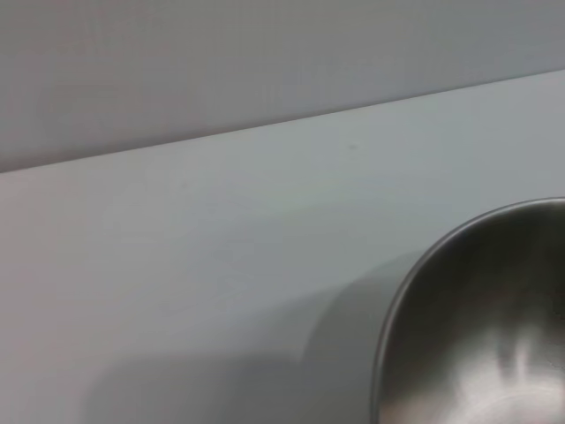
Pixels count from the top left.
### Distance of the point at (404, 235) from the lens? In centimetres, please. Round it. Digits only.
37

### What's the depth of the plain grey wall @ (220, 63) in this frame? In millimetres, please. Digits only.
370

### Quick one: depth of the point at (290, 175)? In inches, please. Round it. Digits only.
16

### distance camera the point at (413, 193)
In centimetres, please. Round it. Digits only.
40

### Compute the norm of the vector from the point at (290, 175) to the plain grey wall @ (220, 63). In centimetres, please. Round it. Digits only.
9

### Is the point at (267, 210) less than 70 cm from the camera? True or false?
true

